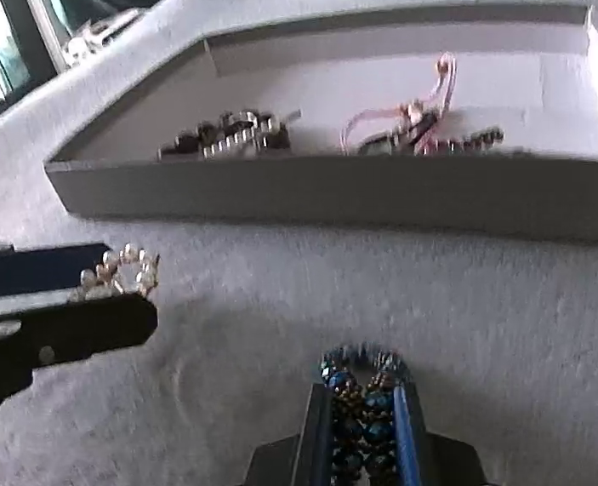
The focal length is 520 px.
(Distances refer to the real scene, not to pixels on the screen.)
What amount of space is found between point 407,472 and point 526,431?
0.06 m

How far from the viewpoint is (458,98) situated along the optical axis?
277 mm

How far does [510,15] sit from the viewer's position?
29.5cm

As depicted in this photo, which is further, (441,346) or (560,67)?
(560,67)

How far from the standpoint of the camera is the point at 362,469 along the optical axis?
10.9 centimetres

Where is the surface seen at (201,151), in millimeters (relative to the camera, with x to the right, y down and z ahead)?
(-57, -53, 299)

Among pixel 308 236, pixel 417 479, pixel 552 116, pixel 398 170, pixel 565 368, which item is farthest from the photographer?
pixel 552 116

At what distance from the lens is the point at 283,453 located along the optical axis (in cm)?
9.2

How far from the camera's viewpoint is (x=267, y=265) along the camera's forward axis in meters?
0.21

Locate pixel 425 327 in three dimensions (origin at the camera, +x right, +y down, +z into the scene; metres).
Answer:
(0.041, 0.027, 0.164)

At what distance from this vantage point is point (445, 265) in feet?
0.60

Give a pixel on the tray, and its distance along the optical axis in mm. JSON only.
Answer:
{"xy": [348, 211], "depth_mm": 207}

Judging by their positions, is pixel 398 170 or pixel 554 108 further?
pixel 554 108

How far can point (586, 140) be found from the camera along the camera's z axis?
0.718ft

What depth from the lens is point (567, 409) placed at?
126mm

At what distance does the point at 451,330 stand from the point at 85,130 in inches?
9.85

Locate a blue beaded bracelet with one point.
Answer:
[362, 441]

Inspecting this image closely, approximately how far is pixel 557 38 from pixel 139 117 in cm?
27.9

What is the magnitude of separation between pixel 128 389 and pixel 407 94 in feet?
0.73
